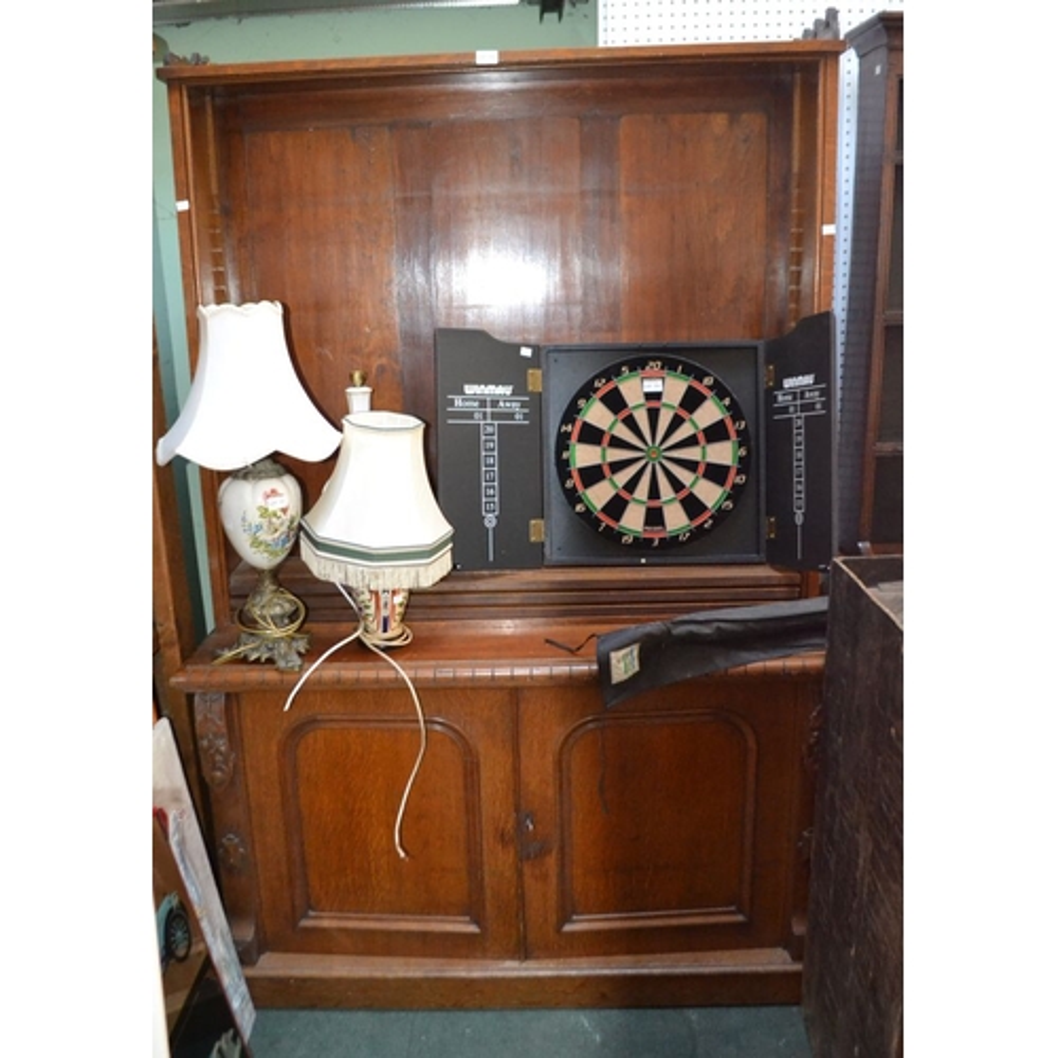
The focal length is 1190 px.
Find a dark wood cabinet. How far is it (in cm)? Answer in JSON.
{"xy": [489, 676], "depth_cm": 260.4}
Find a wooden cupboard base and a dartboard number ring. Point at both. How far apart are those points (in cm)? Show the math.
Wooden cupboard base: at (525, 982), depth ≈ 281.8 cm
Dartboard number ring: at (652, 451), depth ≈ 288.3 cm
Gap across the image ≈ 130.0 cm
Depth gap = 288.3 - 281.8 = 6.5 cm
Distance = √(gap across the image² + depth gap²) = √(130.0² + 6.5²) = 130.2 cm
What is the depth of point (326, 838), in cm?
278.6
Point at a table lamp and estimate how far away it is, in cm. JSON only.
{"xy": [246, 441], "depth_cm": 247.1}
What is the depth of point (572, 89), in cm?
275.2
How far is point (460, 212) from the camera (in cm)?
282.5
